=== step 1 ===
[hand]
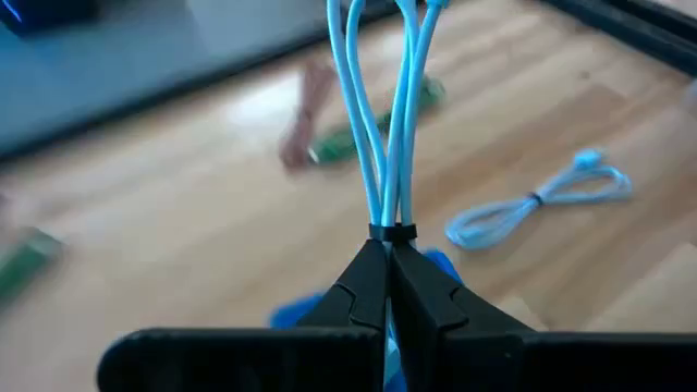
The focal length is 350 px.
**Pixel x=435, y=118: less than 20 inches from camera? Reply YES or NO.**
YES

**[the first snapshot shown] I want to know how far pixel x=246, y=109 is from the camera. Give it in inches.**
16.0

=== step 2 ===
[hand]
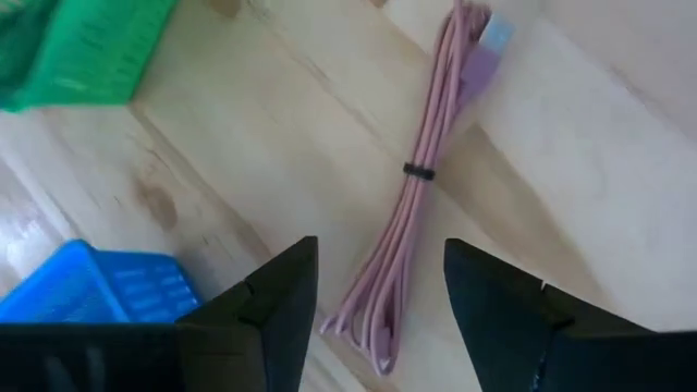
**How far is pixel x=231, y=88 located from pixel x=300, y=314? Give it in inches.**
6.0

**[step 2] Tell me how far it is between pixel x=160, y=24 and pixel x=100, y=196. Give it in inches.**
4.2

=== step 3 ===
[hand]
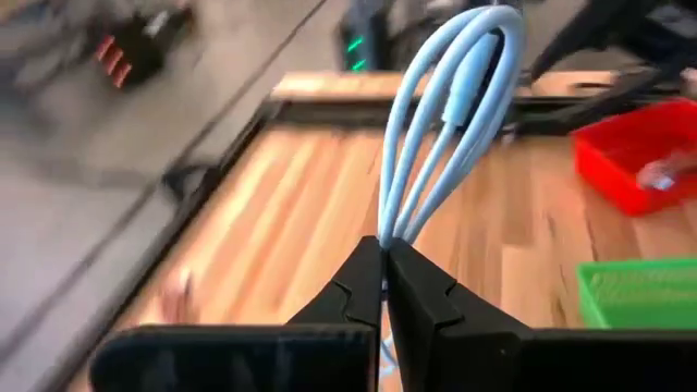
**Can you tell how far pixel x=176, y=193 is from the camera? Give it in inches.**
22.3

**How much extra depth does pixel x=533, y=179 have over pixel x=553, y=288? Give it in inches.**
4.4

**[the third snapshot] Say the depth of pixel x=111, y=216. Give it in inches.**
83.2

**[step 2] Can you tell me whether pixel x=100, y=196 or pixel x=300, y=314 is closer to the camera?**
pixel x=300, y=314

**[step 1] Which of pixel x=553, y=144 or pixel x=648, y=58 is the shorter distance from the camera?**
pixel x=553, y=144

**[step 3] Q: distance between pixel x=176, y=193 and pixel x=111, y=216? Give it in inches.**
76.4

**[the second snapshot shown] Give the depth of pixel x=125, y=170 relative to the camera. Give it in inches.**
8.2

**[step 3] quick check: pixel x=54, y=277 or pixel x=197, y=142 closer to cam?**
pixel x=54, y=277

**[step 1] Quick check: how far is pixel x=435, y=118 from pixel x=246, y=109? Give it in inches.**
8.4

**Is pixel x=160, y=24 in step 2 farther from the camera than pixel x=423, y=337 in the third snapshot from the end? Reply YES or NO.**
YES

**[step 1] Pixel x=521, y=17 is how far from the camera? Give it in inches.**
19.3

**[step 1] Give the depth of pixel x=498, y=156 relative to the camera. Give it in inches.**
13.7

